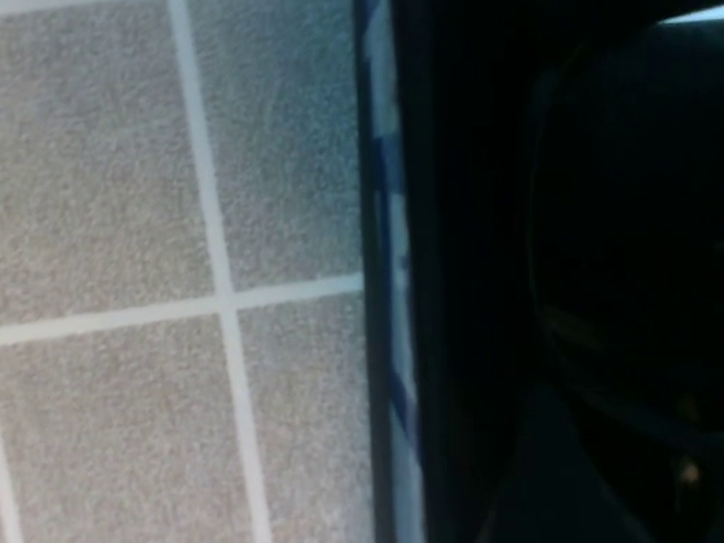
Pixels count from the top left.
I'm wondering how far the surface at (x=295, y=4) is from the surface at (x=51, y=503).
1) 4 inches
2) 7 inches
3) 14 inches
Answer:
1
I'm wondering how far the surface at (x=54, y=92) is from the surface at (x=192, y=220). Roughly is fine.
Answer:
1 inch.
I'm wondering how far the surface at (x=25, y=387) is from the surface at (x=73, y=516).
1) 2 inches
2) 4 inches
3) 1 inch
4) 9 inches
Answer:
3
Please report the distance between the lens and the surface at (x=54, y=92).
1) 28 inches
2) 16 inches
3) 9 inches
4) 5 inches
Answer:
4
